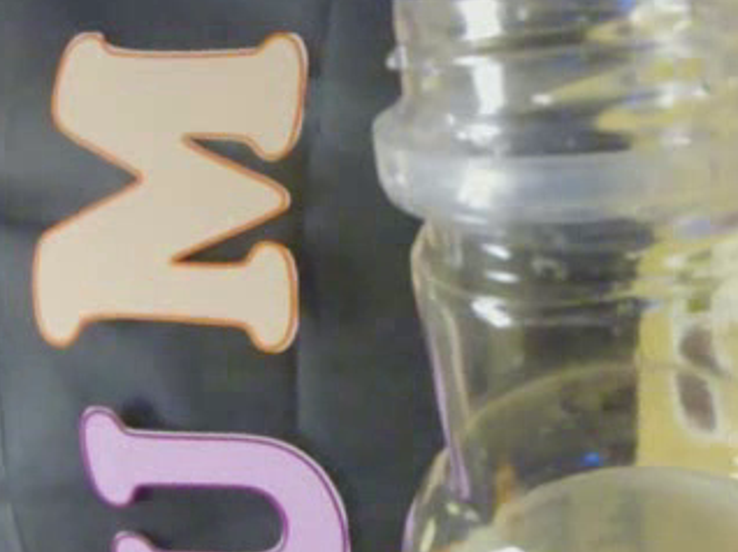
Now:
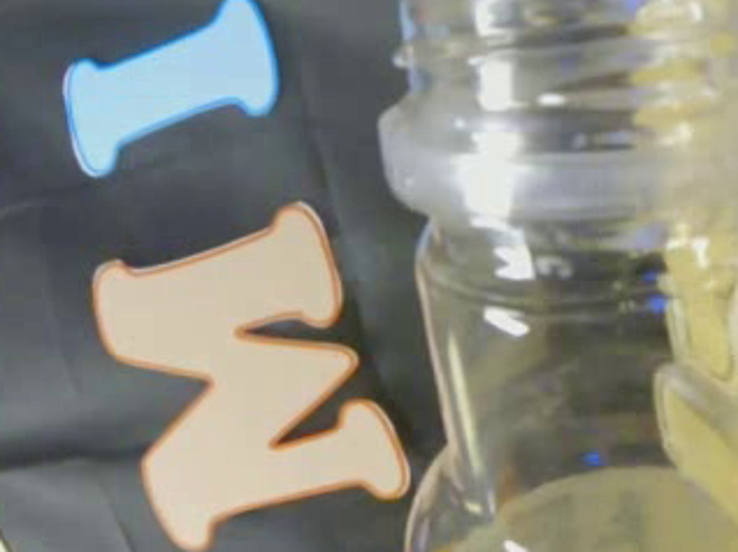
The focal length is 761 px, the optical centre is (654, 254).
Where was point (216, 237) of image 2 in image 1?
[202, 41]
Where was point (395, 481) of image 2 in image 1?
[279, 337]
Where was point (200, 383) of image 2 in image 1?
[129, 177]
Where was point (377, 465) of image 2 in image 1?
[267, 313]
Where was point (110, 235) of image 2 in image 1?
[102, 7]
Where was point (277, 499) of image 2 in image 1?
[155, 316]
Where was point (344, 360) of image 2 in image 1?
[276, 199]
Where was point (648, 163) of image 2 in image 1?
moved
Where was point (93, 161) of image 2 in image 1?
out of view
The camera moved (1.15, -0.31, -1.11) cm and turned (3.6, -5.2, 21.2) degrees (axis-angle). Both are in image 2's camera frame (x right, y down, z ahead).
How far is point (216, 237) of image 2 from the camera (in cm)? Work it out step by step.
In image 1: (202, 41)
Lens distortion: too large to triangulate
Depth by eye ~ 74.8 cm
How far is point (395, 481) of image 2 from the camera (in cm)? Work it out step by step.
In image 1: (279, 337)
Lens distortion: too large to triangulate
Depth by eye ~ 71.0 cm
